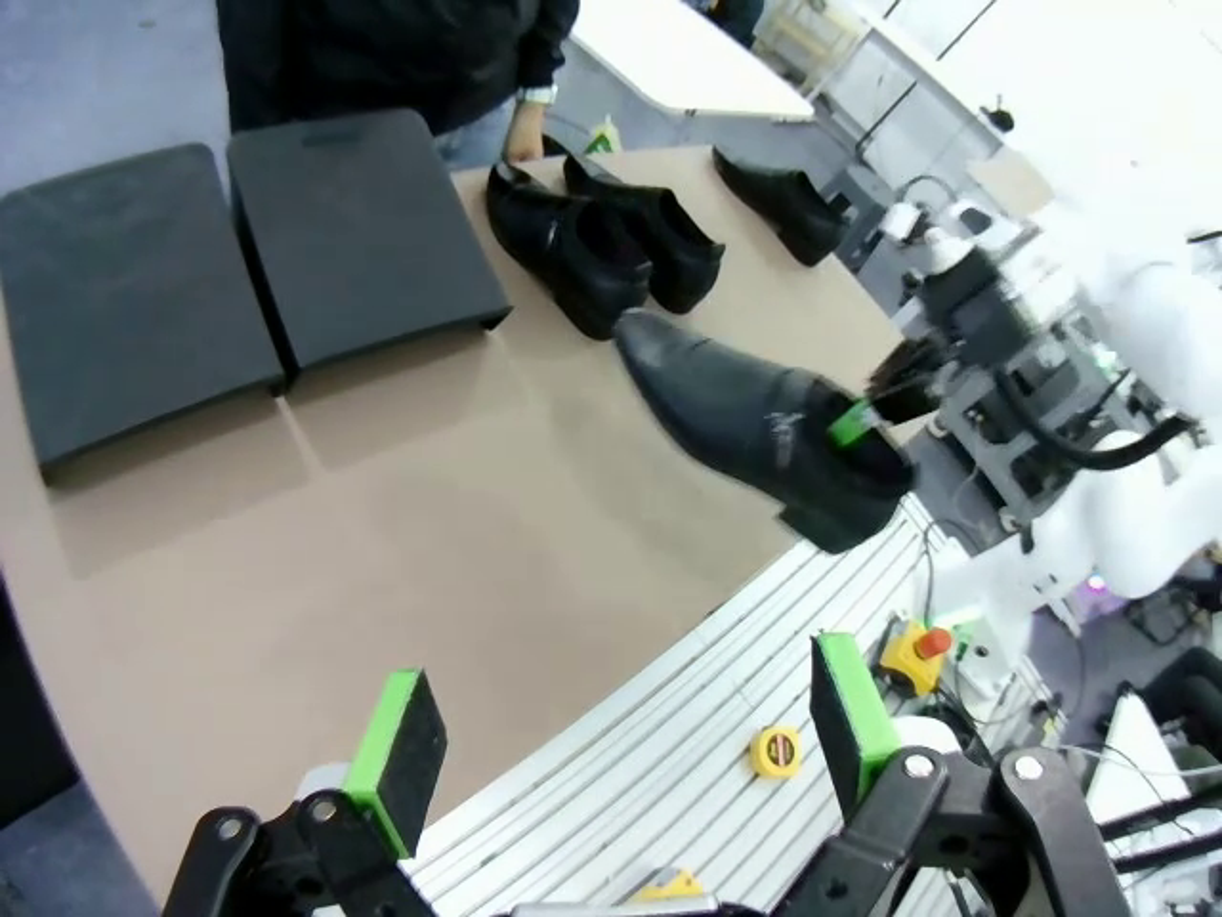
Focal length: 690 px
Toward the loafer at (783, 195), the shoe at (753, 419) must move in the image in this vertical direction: up.
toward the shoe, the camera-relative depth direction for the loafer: closer
